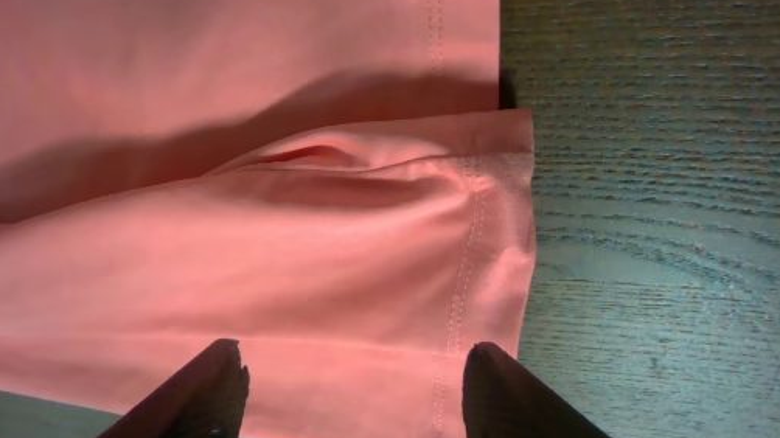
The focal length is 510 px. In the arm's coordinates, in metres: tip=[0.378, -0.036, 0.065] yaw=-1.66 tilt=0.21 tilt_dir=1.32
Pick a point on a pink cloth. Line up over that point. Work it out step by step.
Pink cloth: pixel (204, 152)
Going straight down, the gripper lands at: (394, 229)
Gap right in the picture ≈ -0.065 m
Gap up in the picture ≈ 0.013 m
Picture right, in the arm's axes = (cos(yaw), sin(yaw)) = (cos(-1.66), sin(-1.66)) = (-0.089, -0.996)
Picture up, in the arm's axes = (-sin(yaw), cos(yaw)) = (0.996, -0.089)
Move = gap right · picture right + gap up · picture up = -0.065 · (-0.089, -0.996) + 0.013 · (0.996, -0.089) = (0.019, 0.064) m
Target = tip + move = (0.378, -0.036) + (0.019, 0.064) = (0.397, 0.028) m
Length of the move = √(0.019² + 0.064²) = 0.067 m
Lined up before the move (within 0.02 m)? 0.067 ≥ 0.02, so no
